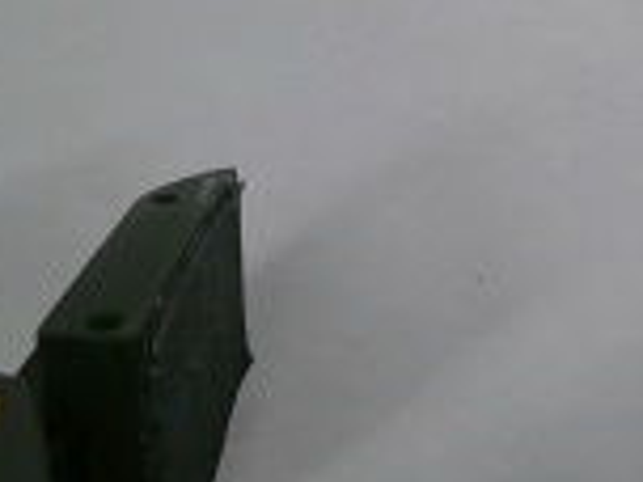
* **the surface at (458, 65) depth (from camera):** 15.2 cm
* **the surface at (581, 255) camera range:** 14.5 cm
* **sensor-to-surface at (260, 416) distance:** 12.6 cm
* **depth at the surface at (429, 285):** 13.8 cm
